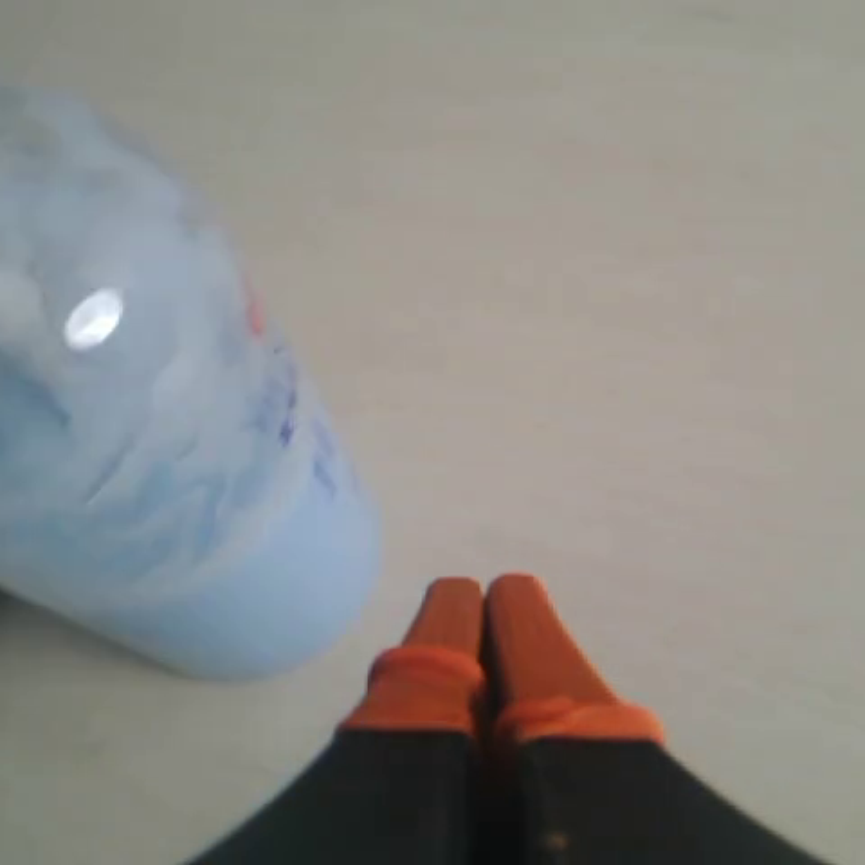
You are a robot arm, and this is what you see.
### How far is the bottle @ x=121, y=451 from the end of the gripper fingers?
82mm

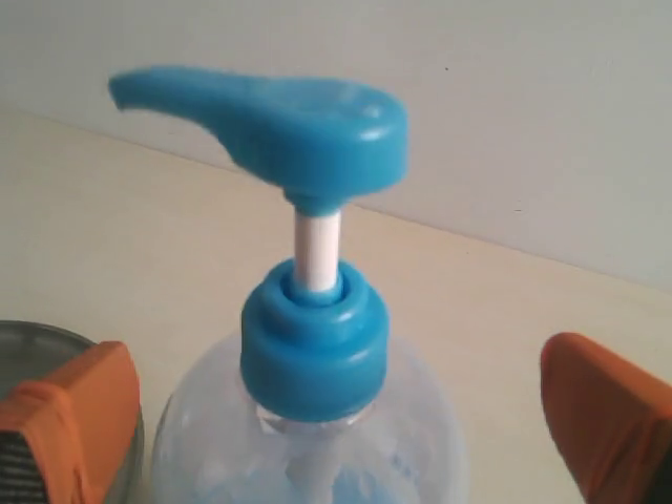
### How far is the bottle from the end of the gripper fingers?
11mm

